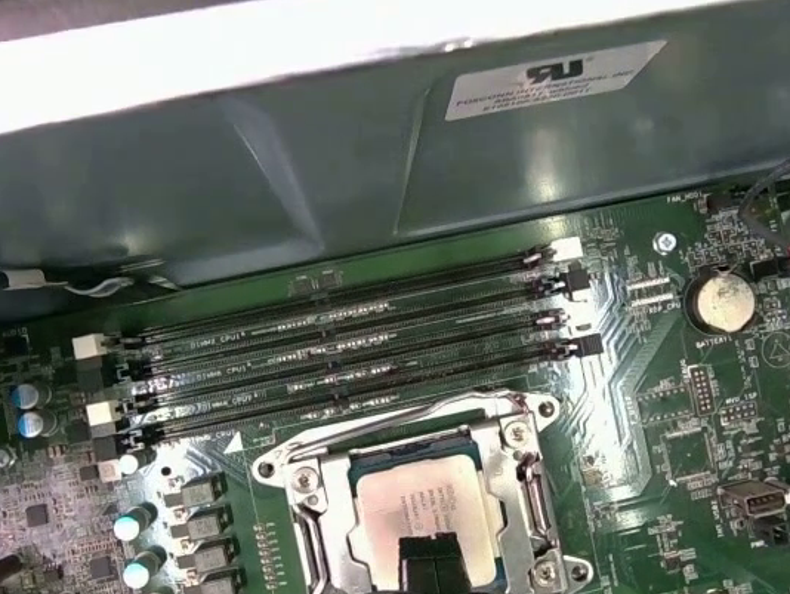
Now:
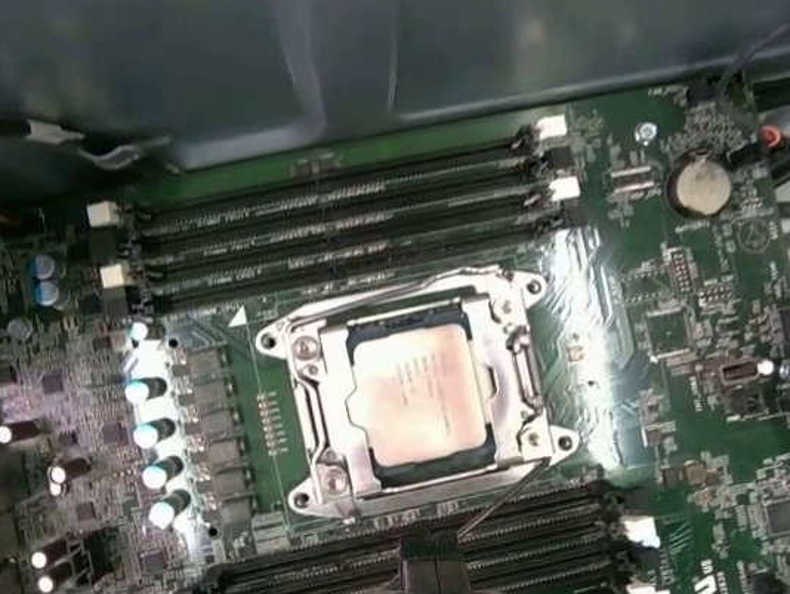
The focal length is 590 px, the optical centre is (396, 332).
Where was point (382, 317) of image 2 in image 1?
[386, 446]
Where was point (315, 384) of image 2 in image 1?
[316, 515]
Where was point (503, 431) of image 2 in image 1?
[514, 566]
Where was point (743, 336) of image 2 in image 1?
[767, 457]
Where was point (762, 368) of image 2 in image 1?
[789, 498]
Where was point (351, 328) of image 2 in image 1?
[353, 457]
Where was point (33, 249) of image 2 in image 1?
[16, 372]
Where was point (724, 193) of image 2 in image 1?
[747, 309]
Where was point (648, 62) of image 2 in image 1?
[669, 177]
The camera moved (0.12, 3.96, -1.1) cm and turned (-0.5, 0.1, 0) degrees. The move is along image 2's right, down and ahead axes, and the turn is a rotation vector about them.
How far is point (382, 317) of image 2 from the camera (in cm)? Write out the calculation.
Match in image 1: (386, 446)
Lens distortion: small
Without the rotation = (386, 446) rotated by (0.5, -0.1, 0) degrees = (385, 441)
Parallax in y = 441 - 317 = 124 px
Pixels from centre = 441 - 332 = 109 px
Depth = (focal length * move down - pixels from centre * move ahead) / parallax = (590 * 3.96 - 109 * (-1.1)) / 124 = (2336.4 - (-119.9)) / 124 = 2456.3 / 124 = 19.8 cm
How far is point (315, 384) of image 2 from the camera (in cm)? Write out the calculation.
Match in image 1: (316, 515)
Lens distortion: small
Without the rotation = (316, 515) rotated by (0.5, -0.1, 0) degrees = (315, 509)
Parallax in y = 509 - 384 = 125 px
Pixels from centre = 509 - 332 = 177 px
Depth = (focal length * move down - pixels from centre * move ahead) / parallax = (590 * 3.96 - 177 * (-1.1)) / 125 = (2336.4 - (-194.7)) / 125 = 2531.1 / 125 = 20.2 cm
